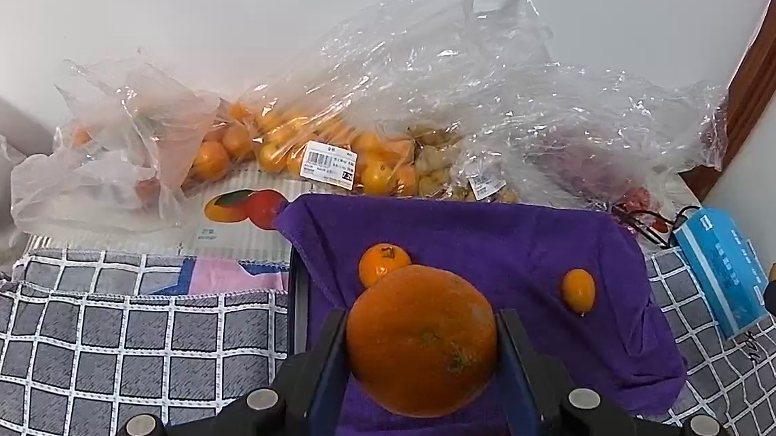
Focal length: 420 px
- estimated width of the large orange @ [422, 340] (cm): 3.8
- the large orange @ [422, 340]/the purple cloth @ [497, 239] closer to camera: large orange
